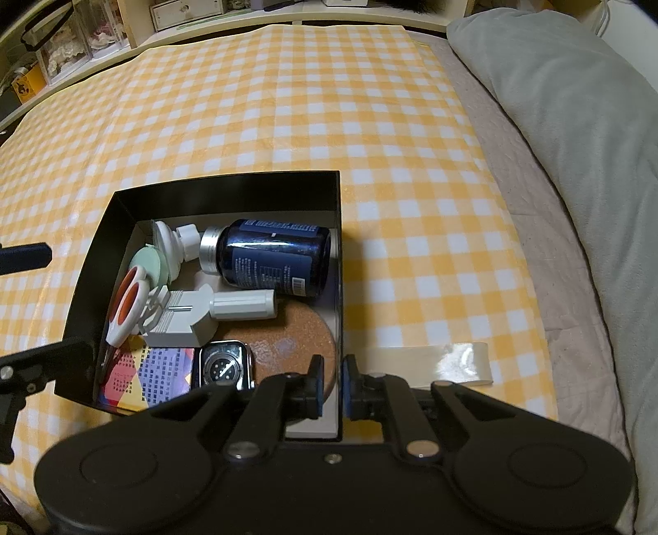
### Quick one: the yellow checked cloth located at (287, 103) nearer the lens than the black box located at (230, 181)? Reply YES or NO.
NO.

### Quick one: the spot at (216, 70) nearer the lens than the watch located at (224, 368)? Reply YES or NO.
NO.

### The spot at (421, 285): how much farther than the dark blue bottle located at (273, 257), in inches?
~1.8 inches.

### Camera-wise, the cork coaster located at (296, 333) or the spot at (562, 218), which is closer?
The cork coaster located at (296, 333).

